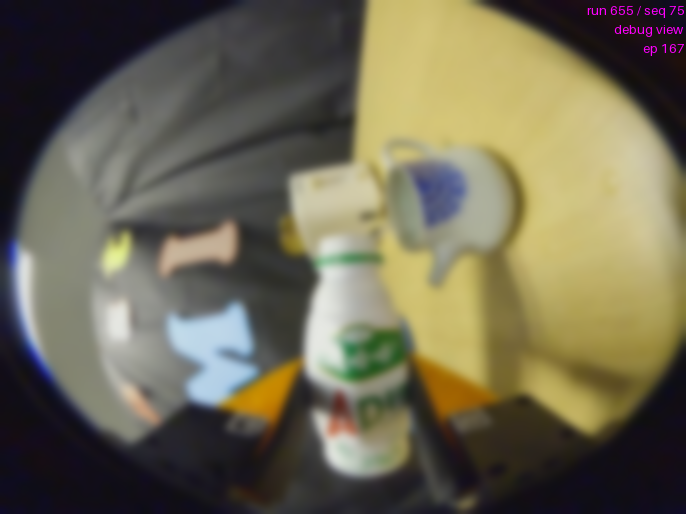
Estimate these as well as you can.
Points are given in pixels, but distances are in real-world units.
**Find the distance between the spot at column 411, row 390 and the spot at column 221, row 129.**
It comes to 28.1 in.

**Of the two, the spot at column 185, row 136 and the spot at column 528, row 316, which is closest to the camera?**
The spot at column 528, row 316 is nearer.

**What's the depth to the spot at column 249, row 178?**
Roughly 26.0 in from the viewpoint.

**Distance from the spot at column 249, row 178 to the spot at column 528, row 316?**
They're about 30.4 in apart.

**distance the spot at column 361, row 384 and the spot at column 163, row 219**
About 36.9 in apart.

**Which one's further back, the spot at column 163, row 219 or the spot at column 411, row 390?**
The spot at column 163, row 219 is the farther one.

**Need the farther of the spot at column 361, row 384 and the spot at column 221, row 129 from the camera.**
The spot at column 221, row 129, it's more distant.

